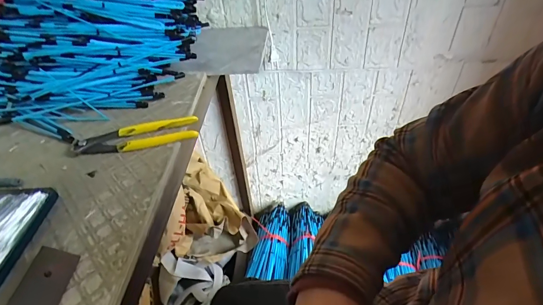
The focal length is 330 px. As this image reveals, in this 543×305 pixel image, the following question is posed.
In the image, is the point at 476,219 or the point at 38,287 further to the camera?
the point at 38,287

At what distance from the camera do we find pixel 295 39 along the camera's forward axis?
2.358 ft

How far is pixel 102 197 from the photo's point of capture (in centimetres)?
38.0

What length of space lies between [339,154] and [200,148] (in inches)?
16.02

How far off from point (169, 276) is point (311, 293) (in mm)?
723

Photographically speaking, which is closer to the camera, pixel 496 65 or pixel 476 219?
pixel 476 219

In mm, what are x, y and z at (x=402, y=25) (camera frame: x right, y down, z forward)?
(269, -259, 667)

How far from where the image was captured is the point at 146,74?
523 millimetres

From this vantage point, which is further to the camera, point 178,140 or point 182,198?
point 182,198

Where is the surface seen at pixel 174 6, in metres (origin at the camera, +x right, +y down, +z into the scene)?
(-0.161, -0.243, 0.540)

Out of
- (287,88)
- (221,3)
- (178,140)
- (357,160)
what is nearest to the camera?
(178,140)

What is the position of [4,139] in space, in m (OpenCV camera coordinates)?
(-0.394, -0.019, 0.481)

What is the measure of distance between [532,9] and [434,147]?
564mm

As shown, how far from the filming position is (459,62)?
28.20 inches

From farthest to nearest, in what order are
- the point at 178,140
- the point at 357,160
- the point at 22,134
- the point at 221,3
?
the point at 357,160 → the point at 221,3 → the point at 22,134 → the point at 178,140

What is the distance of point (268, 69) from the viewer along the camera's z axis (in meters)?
0.759

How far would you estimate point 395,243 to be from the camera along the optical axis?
11.18 inches

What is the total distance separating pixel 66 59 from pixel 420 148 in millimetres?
519

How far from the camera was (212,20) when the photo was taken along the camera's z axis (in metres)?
0.699

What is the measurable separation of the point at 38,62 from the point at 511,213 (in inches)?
24.01

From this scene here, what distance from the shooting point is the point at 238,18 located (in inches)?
27.40

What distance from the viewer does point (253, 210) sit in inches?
44.53

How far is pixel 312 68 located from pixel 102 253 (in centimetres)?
57.9
